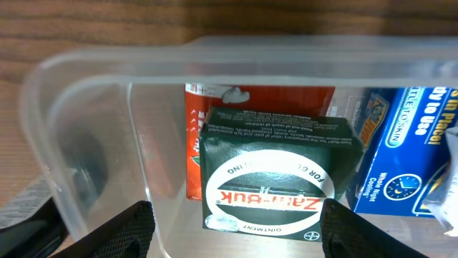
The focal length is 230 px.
If the blue carton at [409, 115] were dragged vertically to the bottom of the photo, would the bottom-right quarter contain it?
A. yes
B. no
A.
Imagine arms parked at each side of the frame. Which arm, right or left, would need to stretch less to reach the container at [104, 93]?
A. left
B. right
A.
On which side should I place a label so it stays clear of the orange-red packet at [303, 100], left or right?
A. right
B. left
B.
